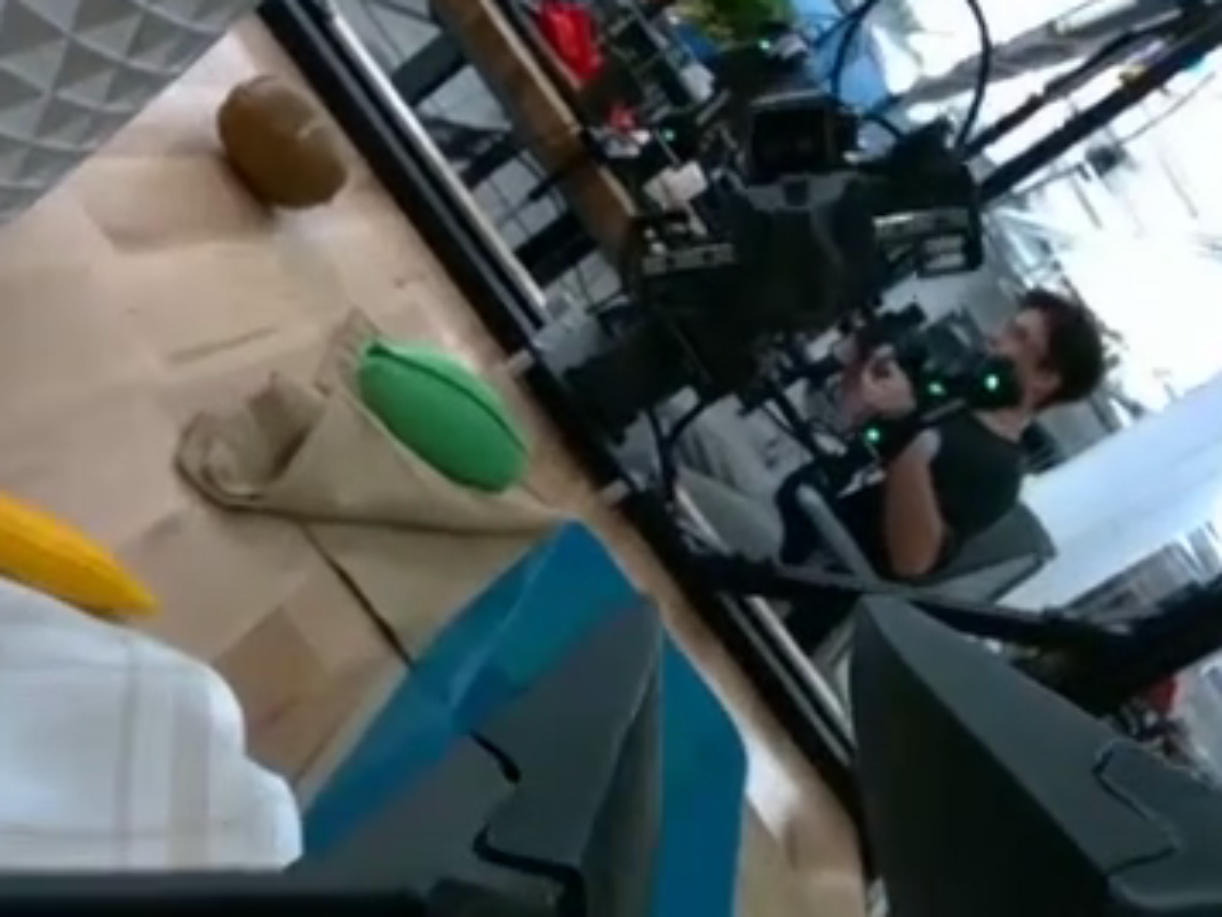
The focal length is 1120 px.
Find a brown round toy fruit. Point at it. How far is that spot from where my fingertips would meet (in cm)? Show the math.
Where the fingertips would meet: pixel (776, 655), depth ≈ 11.0 cm
Brown round toy fruit: pixel (279, 142), depth ≈ 52.2 cm
Ahead = object depth − fingertip depth = 52.2 − 11.0 = 41.2 cm
Right of the fingertips ≈ -19.5 cm
Down from the fingertips ≈ -16.9 cm
Straight-line distance = √(ahead² + right² + down²) = √(41.2² + (-19.5)² + (-16.9)²) = 48.6 cm
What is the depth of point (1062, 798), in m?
0.07
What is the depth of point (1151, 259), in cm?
416.7
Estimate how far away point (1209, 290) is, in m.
4.10
